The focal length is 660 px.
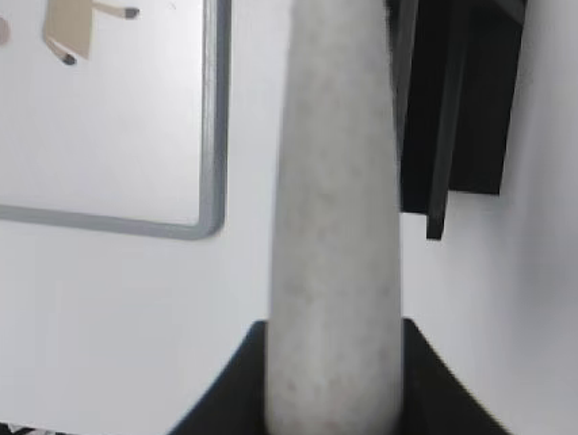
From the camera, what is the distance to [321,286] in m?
0.085

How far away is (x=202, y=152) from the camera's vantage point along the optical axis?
0.330 meters

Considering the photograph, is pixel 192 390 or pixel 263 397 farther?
pixel 192 390

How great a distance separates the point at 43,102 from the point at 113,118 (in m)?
0.035

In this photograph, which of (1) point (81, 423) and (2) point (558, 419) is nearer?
(2) point (558, 419)

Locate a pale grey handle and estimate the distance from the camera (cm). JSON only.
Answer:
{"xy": [336, 205], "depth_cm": 8.6}

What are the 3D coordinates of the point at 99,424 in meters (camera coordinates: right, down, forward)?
(-0.106, 0.117, 0.383)

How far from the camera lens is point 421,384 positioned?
91 mm

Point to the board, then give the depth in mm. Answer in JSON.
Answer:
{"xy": [110, 164], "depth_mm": 342}

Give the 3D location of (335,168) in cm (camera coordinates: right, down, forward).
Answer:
(0.6, -0.6, 8.7)

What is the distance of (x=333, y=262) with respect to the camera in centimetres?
8.5

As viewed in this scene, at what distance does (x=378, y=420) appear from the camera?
85 mm

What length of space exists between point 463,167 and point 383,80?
0.226 m

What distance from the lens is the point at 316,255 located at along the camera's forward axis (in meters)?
0.086

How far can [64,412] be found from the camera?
0.386 metres

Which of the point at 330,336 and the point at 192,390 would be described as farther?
the point at 192,390

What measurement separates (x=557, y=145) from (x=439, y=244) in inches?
2.82

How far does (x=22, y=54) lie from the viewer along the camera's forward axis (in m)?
0.337

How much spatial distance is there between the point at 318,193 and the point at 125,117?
26.5cm
